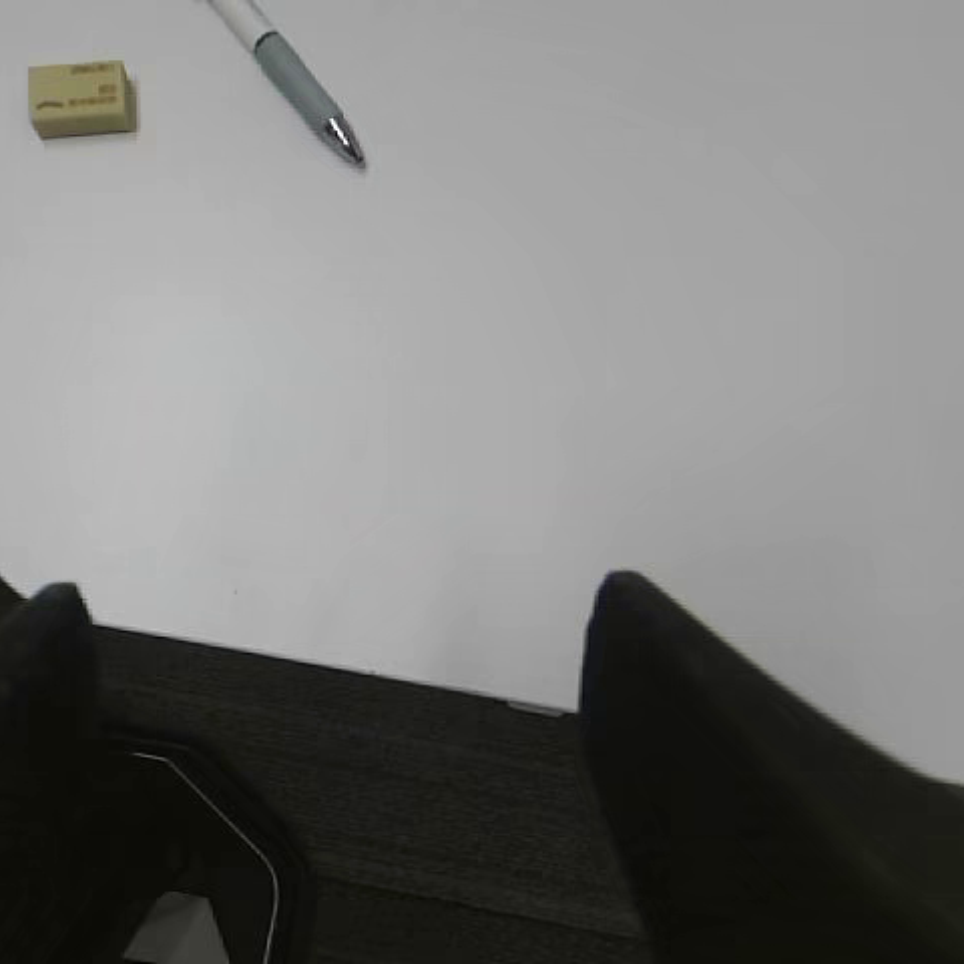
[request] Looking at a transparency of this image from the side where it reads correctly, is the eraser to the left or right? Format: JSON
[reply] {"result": "left"}
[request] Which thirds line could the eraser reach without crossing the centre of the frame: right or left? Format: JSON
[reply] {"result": "left"}
